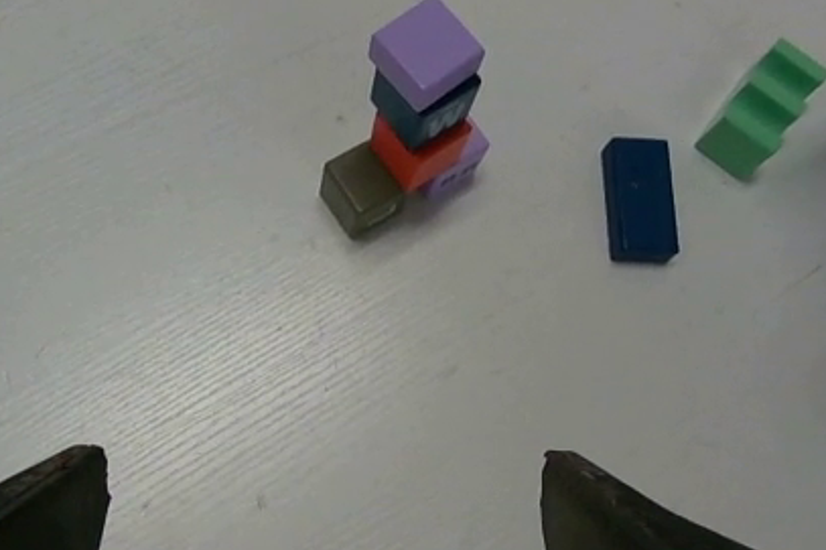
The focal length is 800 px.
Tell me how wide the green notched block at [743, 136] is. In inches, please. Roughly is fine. Something like 1 inch.
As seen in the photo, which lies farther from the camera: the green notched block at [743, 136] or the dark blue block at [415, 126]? The green notched block lies farther out.
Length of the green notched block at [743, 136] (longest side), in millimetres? Around 66 millimetres long.
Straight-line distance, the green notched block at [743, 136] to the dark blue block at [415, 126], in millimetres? 185 millimetres
